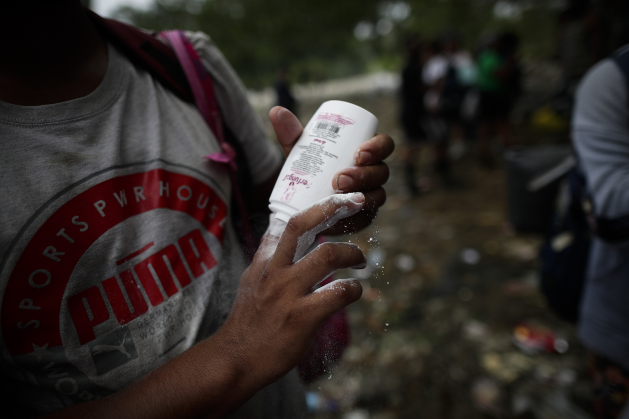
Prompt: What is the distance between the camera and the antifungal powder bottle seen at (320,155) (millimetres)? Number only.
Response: 348

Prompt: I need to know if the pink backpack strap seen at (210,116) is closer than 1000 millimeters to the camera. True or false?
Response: true

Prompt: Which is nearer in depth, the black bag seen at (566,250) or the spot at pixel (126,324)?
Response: spot at pixel (126,324)

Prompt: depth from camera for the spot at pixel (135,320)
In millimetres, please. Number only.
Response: 324

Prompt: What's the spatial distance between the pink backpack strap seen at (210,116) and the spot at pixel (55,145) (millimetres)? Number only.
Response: 169

